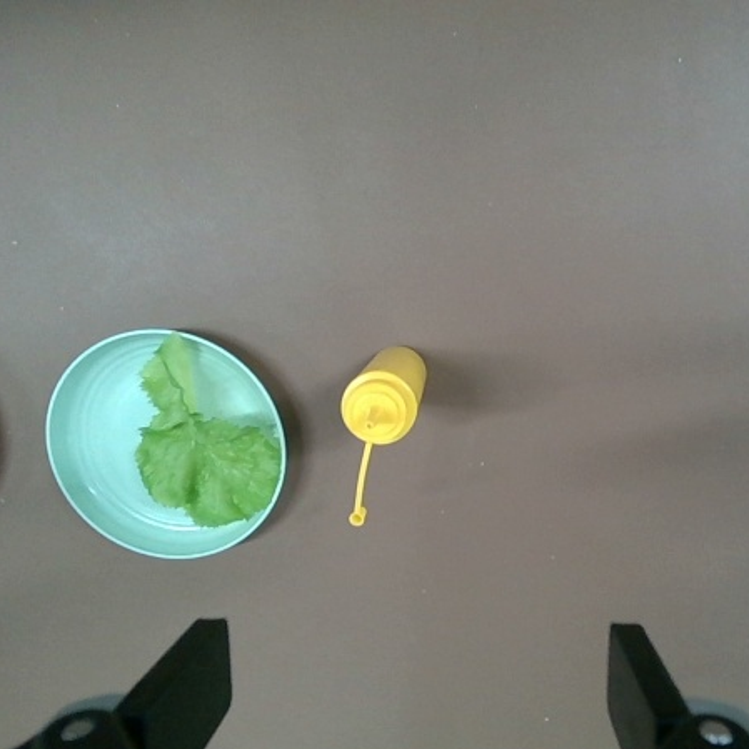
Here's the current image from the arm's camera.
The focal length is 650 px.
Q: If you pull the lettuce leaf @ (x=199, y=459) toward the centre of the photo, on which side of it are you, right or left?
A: right
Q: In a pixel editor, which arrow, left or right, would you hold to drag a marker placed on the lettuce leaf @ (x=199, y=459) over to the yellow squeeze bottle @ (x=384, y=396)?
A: right
